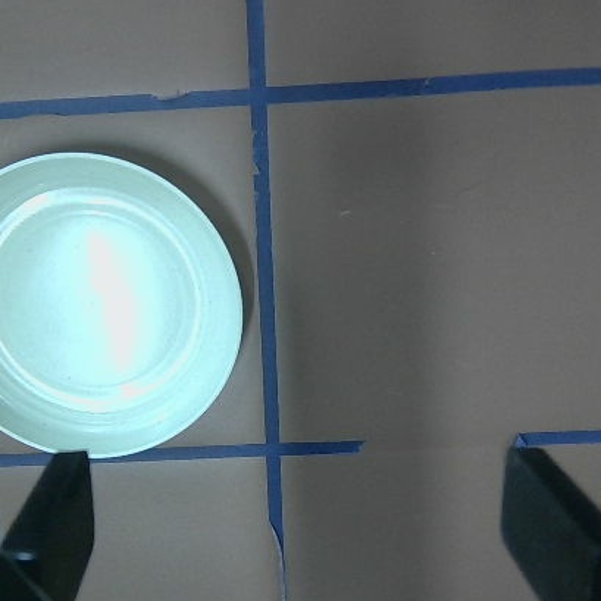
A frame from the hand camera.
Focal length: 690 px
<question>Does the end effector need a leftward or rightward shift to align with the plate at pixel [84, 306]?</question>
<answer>It's left for the plate at pixel [84, 306].</answer>
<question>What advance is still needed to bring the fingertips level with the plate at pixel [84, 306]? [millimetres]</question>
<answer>282 mm or so.</answer>
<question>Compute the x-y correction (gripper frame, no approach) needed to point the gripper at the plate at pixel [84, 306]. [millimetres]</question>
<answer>You'd move 122 mm to the left and 25 mm down.</answer>
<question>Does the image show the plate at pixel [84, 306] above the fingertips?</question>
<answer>Yes.</answer>
